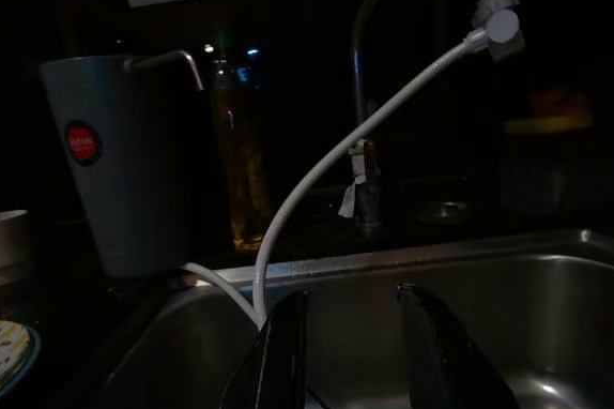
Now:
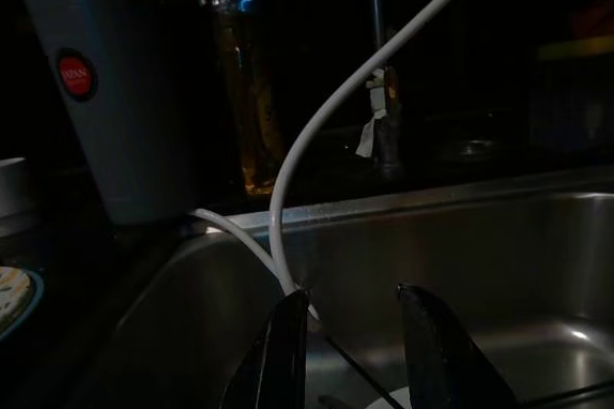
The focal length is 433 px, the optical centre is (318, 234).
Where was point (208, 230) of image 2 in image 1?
[197, 283]
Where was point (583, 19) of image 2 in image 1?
[541, 101]
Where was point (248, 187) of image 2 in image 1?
[237, 242]
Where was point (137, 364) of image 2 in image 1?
out of view
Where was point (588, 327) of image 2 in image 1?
[557, 381]
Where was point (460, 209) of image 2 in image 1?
[434, 268]
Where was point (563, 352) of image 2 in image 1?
[535, 406]
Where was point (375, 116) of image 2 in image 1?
[356, 181]
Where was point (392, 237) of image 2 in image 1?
[370, 293]
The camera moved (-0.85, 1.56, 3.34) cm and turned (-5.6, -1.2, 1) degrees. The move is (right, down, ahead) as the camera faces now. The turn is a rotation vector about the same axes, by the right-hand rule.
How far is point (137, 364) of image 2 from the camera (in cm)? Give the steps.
In image 1: out of view, so can't triangulate
Depth by eye ≈ 34.5 cm
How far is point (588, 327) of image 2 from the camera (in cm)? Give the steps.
In image 1: (557, 381)
Lens distortion: small
Corrected for the turn = (557, 381) rotated by (5.6, 1.2, -1) degrees = (564, 332)
Parallax in x = 564 − 588 = -24 px
Pixels from centre = 564 − 318 = 246 px
Depth = (focal length × move right − pixels from centre × move ahead) / parallax = (433 × (-0.85) − 246 × 3.34) / (-24) = (-368.05 − 821.64) / (-24) = -1189.69 / (-24) = 49.6 cm
